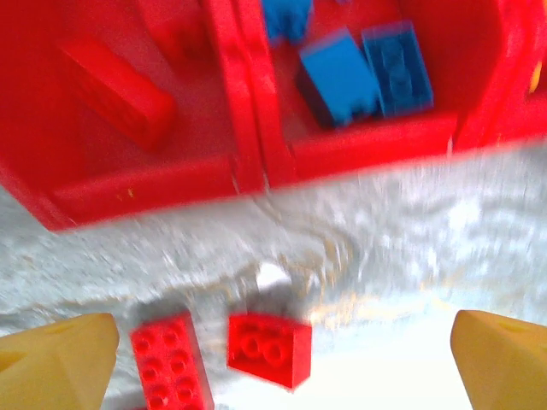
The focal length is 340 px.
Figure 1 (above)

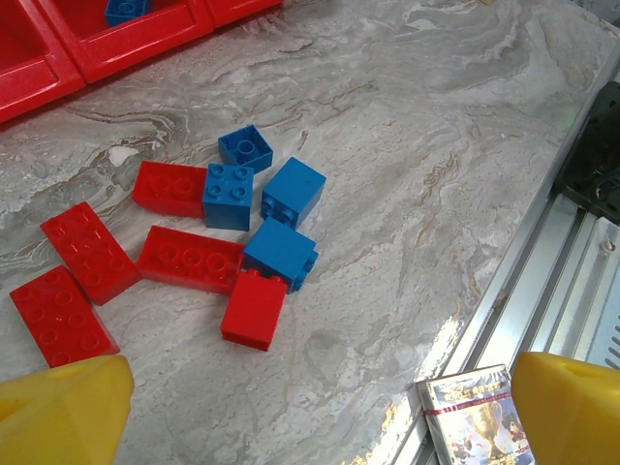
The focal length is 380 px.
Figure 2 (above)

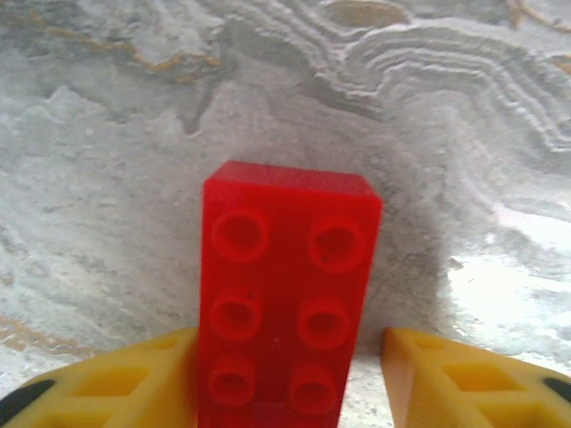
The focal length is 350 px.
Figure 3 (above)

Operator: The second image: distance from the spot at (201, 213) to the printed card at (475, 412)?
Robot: roughly 22.6 centimetres
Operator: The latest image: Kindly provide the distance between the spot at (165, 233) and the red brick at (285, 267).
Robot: roughly 3.5 centimetres
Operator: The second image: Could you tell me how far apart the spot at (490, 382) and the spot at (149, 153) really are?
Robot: roughly 30.1 centimetres
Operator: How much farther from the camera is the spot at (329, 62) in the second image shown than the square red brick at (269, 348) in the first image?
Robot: 19.9 centimetres
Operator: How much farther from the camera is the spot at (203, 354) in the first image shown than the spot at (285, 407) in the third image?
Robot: 13.4 centimetres
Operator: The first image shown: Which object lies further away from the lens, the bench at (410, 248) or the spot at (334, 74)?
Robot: the bench at (410, 248)
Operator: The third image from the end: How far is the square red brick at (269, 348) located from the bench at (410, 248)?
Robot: roughly 10.9 centimetres
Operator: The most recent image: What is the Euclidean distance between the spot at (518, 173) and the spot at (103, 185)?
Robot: roughly 9.4 centimetres
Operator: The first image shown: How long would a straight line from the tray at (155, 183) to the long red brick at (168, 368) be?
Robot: roughly 10.5 centimetres
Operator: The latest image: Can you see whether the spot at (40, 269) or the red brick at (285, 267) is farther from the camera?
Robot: the spot at (40, 269)
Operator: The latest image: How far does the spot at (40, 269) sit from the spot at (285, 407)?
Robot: roughly 6.9 centimetres
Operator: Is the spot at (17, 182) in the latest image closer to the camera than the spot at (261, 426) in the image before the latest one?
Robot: yes
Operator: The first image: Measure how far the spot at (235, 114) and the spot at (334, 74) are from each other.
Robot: roughly 7.1 centimetres
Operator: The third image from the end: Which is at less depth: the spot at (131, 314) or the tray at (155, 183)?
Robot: the tray at (155, 183)
